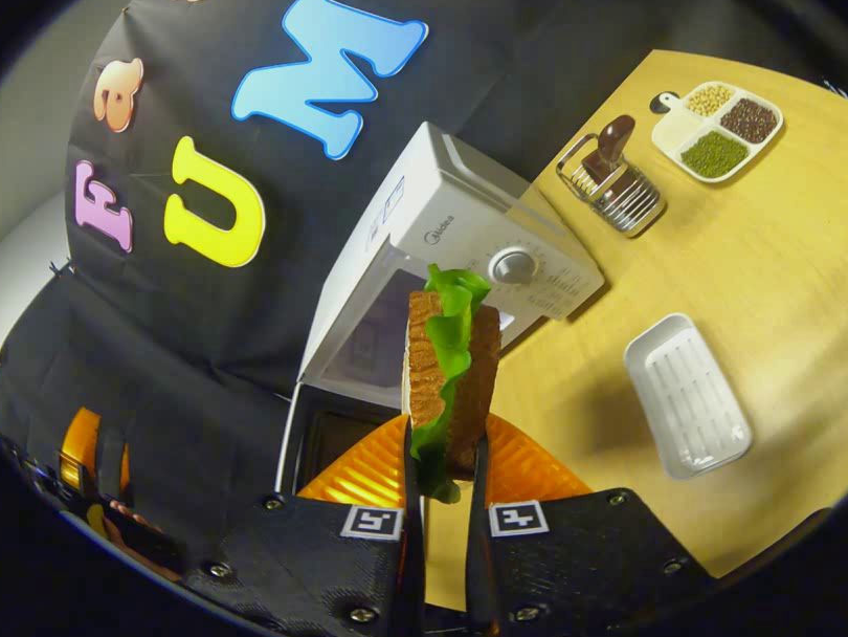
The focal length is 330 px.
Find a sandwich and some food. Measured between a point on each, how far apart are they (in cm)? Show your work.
Sandwich: at (453, 336), depth ≈ 12.4 cm
Food: at (710, 155), depth ≈ 26.0 cm
Gap across the image ≈ 34.7 cm
Depth gap = 26.0 - 12.4 = 13.6 cm
Distance = √(gap across the image² + depth gap²) = √(34.7² + 13.6²) = 37.3 cm
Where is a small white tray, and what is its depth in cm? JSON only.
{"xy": [695, 417], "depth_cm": 19.4}
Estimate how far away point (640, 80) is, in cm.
42.6
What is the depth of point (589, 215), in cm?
44.3
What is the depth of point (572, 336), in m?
0.381
